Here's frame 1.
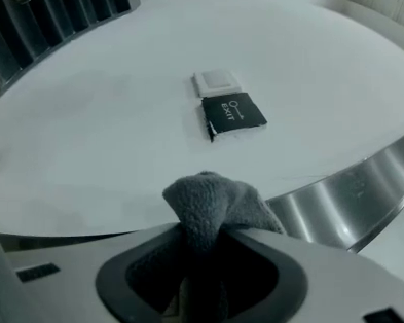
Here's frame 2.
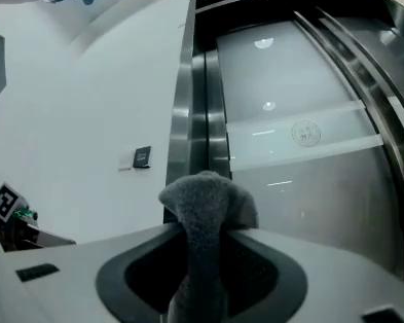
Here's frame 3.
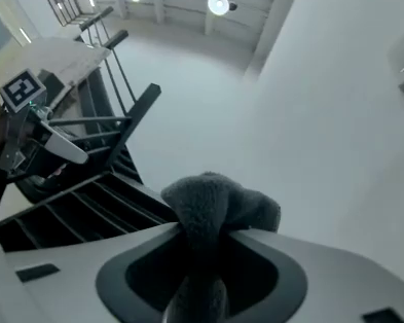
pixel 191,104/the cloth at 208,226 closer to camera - The cloth at 208,226
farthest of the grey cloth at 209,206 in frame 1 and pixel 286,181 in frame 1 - Pixel 286,181 in frame 1
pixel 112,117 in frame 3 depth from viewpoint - 142.6cm
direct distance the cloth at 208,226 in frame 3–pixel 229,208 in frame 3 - 1.9cm
